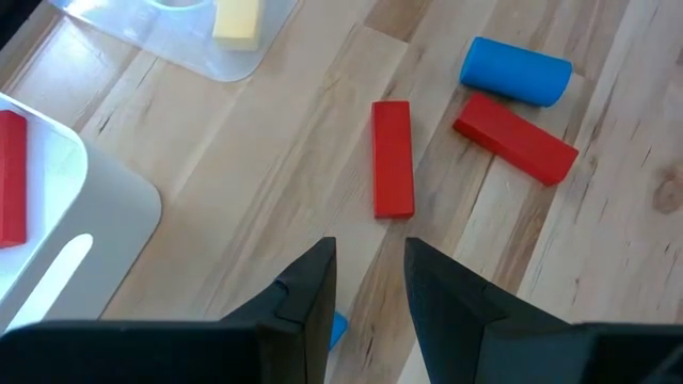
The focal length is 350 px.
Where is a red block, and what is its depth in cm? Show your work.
Pixel: (531, 149)
Endpoints: (464, 108), (567, 171)
Size in pixels = √((567 − 464)² + (171 − 108)²) = 121 px
Physical size ≈ 7.5 cm
Distance = focal length × physical size / size in pixels = 350 × 7.5 / 121 = 21.7 cm
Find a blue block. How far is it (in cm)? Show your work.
Pixel: (506, 69)
Endpoints: (465, 59), (565, 86)
Size in pixels = √((565 − 465)² + (86 − 59)²) = 104 px
Physical size ≈ 6.4 cm
Distance = focal length × physical size / size in pixels = 350 × 6.4 / 104 = 21.5 cm
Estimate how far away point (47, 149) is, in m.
0.238
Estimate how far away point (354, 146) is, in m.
0.238
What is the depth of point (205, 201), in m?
0.231
